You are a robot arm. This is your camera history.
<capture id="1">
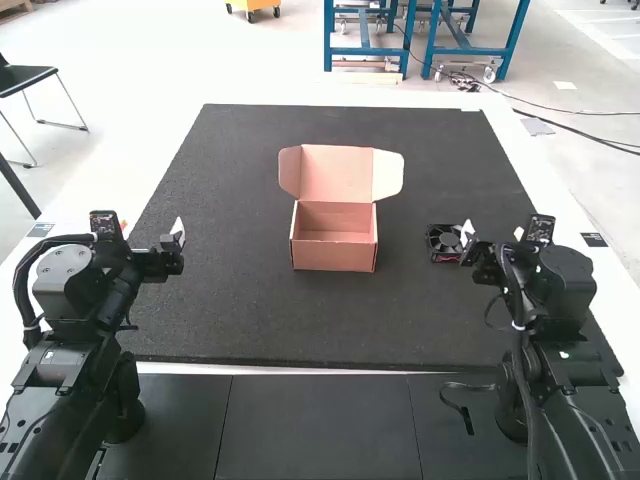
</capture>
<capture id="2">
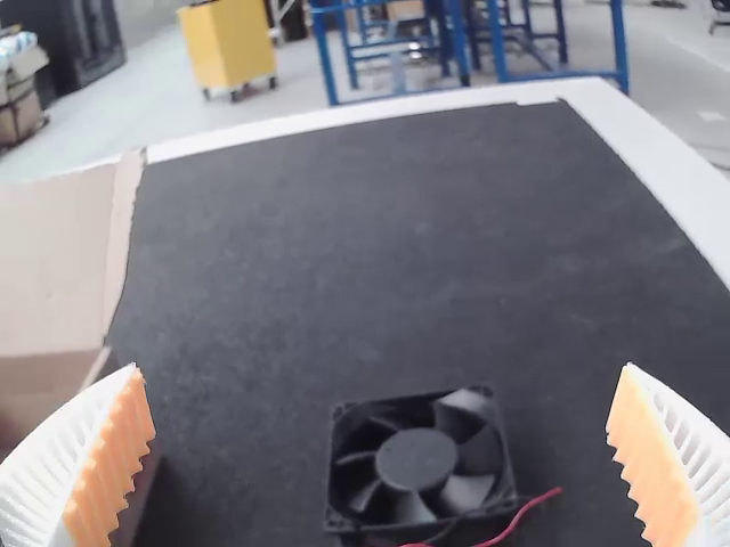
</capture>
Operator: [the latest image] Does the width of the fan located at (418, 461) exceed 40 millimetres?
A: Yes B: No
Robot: A: Yes
